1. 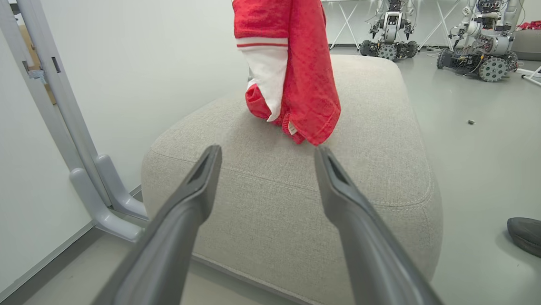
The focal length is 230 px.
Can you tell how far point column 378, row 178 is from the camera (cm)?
34.3 cm
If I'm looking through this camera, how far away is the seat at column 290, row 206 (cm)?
35.2 cm
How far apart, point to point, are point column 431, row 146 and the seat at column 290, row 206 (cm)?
99.6 cm
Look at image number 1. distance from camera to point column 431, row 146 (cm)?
106.2 cm
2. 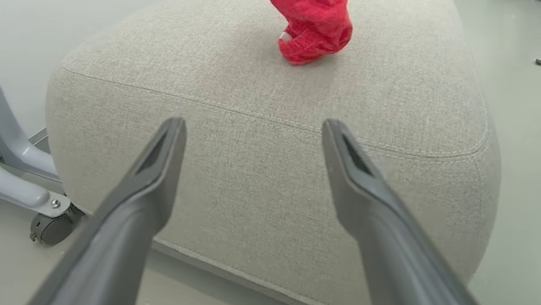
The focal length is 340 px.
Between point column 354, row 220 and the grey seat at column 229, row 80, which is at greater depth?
The grey seat at column 229, row 80
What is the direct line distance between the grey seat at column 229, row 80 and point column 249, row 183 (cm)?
11.1 cm
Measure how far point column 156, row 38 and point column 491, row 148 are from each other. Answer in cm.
39.2 cm
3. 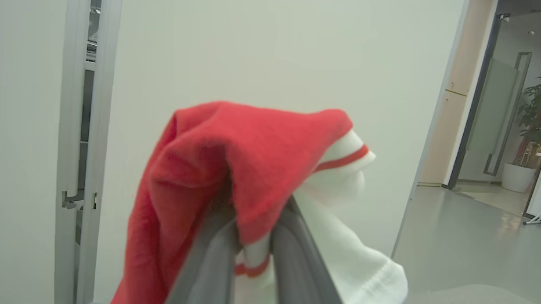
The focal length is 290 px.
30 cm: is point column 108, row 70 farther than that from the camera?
Yes
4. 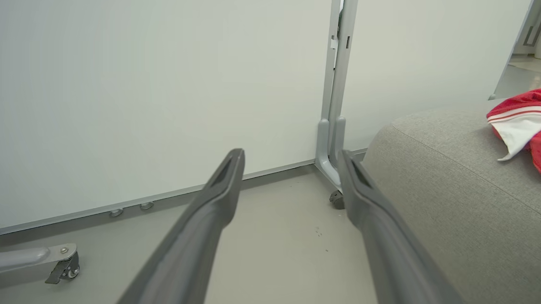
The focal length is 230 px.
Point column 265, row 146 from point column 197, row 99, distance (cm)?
25.9 cm
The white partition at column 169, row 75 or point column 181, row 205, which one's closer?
The white partition at column 169, row 75
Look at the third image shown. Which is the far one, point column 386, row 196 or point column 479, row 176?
Point column 479, row 176
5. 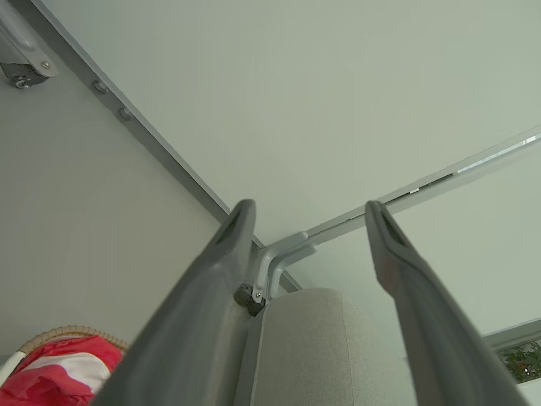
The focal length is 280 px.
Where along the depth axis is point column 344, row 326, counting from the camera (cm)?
63.7 cm
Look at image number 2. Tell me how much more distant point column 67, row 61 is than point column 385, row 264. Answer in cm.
34.4 cm
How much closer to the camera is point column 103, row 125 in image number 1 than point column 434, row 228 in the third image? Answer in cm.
191.8 cm
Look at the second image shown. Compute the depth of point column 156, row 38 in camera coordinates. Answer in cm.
41.9 cm
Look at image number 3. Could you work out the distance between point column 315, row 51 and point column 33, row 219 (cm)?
73.6 cm
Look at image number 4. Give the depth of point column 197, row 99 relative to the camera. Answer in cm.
61.9 cm
